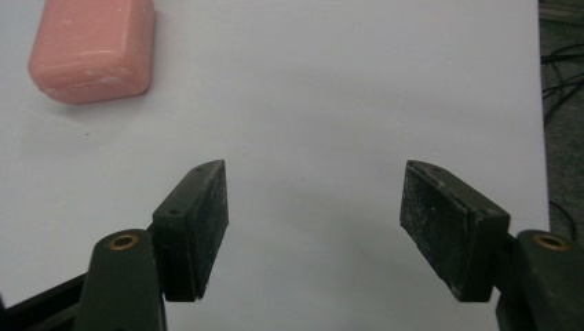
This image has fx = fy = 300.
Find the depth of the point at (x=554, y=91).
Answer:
924mm
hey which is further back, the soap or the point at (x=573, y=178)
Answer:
the point at (x=573, y=178)
